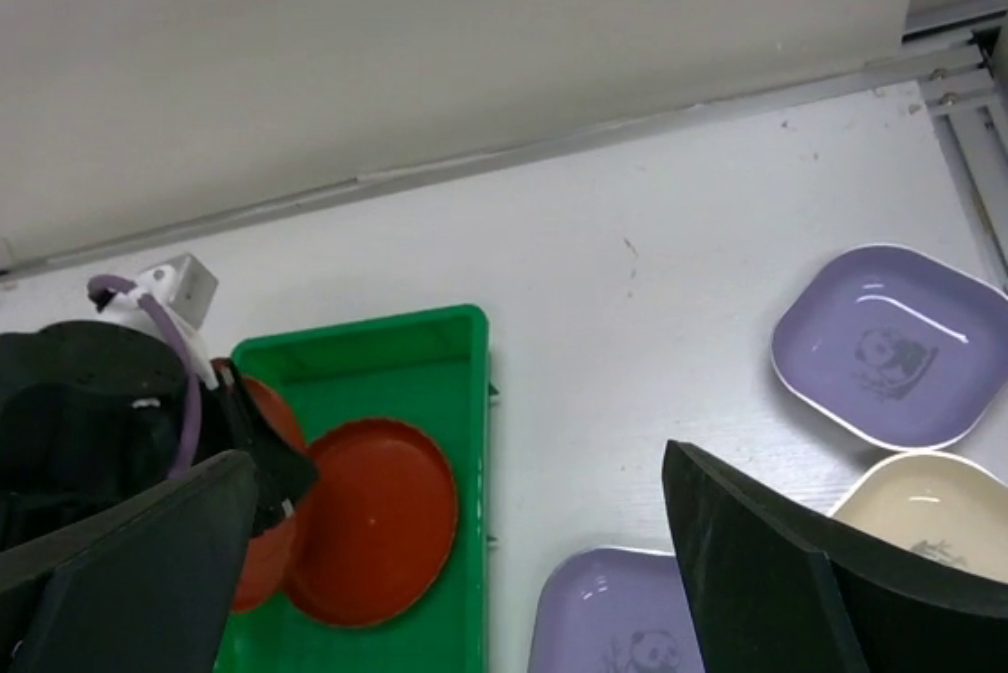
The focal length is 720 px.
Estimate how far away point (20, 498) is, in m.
0.258
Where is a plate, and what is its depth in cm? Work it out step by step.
Position in the image: (898, 345)
Edge pixels: (845, 425), (950, 268)
Size in pixels = sqrt((950 - 845)^2 + (425 - 268)^2) = 189 px
Real size: about 13.7 cm
Depth = focal length * real size / size in pixels = 720 * 13.7 / 189 = 52.2 cm
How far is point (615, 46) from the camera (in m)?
0.634
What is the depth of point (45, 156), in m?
0.753
